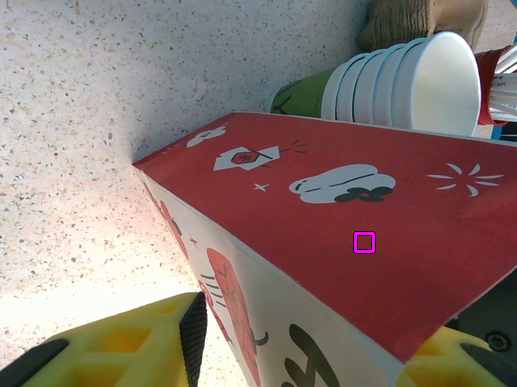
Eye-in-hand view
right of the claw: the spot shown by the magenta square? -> Yes.
